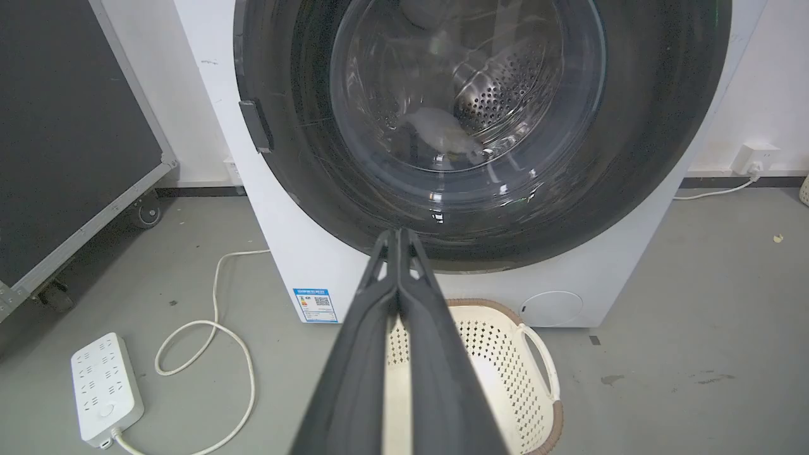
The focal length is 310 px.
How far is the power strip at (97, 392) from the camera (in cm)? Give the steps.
Real span ≈ 11.7 cm
Edges: (75, 400), (136, 381)
Span in pixels = √((136 - 75)² + (400 - 381)²) = 64 px
Depth = focal length · real span / span in pixels = 310 · 11.7 / 64 = 56.7 cm
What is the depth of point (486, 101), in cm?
39.5
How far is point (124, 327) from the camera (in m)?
0.714
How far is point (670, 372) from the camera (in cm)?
54.7
